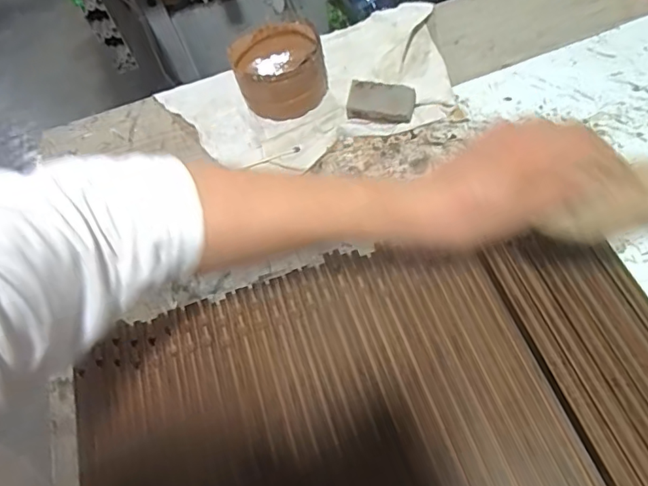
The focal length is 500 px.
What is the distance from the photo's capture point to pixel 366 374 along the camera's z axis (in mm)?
369

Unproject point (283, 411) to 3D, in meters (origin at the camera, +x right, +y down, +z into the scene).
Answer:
(-0.030, 0.128, 0.363)

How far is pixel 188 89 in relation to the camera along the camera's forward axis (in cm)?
67.4

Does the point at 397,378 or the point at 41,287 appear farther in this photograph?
the point at 397,378

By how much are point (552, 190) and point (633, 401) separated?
0.163m

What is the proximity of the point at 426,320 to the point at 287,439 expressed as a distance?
0.141m

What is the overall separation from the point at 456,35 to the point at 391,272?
376mm

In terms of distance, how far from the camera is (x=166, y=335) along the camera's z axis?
41.9 cm

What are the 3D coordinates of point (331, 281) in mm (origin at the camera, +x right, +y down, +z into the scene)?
(7, 35, 424)

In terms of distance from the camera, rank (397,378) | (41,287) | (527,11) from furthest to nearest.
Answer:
(527,11) → (397,378) → (41,287)

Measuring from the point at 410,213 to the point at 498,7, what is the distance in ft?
1.547

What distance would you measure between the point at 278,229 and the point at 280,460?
0.545ft

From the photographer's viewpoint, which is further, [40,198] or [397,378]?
[397,378]

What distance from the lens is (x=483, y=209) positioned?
1.012 feet

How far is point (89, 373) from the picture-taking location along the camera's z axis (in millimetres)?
409

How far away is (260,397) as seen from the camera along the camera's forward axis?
372 mm

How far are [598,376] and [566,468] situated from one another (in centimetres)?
7.3

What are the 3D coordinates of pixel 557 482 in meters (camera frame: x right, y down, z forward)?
(0.153, 0.157, 0.303)

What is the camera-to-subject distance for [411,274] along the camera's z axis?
1.361 ft

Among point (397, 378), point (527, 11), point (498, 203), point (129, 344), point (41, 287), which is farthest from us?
point (527, 11)

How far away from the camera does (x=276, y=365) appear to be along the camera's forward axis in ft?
1.267

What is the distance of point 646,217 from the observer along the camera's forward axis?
28.8 cm

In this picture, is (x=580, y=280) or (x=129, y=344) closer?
(x=580, y=280)
